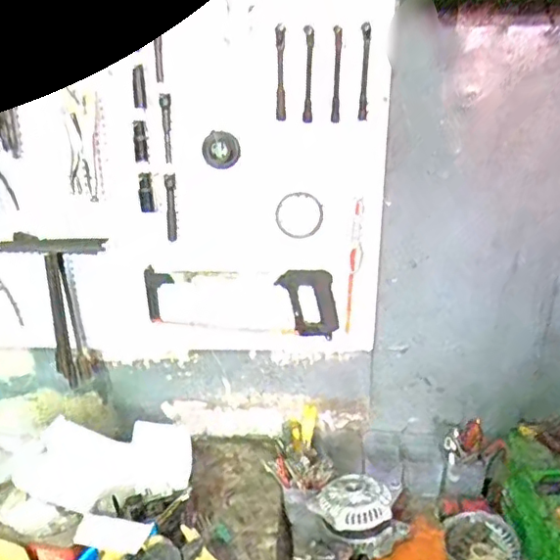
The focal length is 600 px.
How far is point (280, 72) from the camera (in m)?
1.030
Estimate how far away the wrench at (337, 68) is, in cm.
103.2
